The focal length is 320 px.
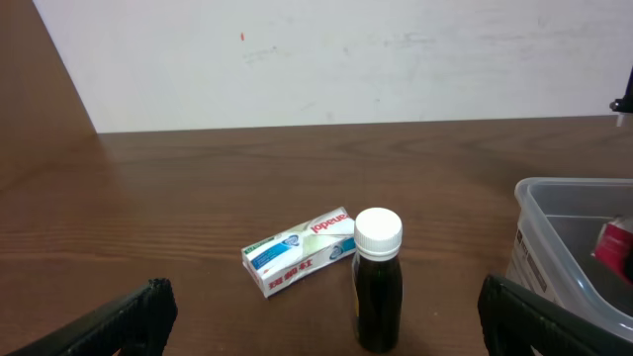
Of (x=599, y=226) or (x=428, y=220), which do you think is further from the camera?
(x=428, y=220)

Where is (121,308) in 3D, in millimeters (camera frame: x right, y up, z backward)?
(-45, -30, -73)

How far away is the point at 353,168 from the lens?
47.6 centimetres

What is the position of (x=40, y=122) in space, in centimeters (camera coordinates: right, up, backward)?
(-50.1, 10.2, -57.1)

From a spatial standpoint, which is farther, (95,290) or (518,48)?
(518,48)

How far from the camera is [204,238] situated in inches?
14.51

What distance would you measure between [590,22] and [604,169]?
24.1 centimetres

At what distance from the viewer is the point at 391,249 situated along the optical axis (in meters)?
0.191

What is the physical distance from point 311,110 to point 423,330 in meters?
0.449

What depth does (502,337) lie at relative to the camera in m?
0.084

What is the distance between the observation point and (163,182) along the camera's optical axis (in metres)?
0.487

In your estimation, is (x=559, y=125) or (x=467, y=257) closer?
(x=467, y=257)

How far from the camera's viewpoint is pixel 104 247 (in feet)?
1.211

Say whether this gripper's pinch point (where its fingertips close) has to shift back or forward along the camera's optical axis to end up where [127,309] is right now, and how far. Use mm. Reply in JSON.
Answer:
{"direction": "back", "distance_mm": 21}

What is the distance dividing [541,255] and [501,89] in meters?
0.441

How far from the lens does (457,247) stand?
325mm

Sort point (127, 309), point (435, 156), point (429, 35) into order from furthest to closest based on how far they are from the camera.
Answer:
point (429, 35)
point (435, 156)
point (127, 309)

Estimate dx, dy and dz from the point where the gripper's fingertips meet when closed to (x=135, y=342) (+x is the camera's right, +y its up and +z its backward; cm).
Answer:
(-4.5, -0.7, 1.6)

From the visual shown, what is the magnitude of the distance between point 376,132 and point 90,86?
57.0cm

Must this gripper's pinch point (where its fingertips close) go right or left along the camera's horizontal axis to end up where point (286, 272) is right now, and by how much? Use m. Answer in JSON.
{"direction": "left", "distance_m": 0.028}

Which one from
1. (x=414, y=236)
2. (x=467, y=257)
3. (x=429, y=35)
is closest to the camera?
(x=467, y=257)

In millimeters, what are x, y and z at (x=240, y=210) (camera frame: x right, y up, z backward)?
(-100, -40, -411)

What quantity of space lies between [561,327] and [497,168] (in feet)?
1.421

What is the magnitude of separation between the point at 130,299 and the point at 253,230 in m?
0.301

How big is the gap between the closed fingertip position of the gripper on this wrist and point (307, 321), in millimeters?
193

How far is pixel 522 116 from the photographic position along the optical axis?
1.891ft

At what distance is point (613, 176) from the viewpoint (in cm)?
40.8
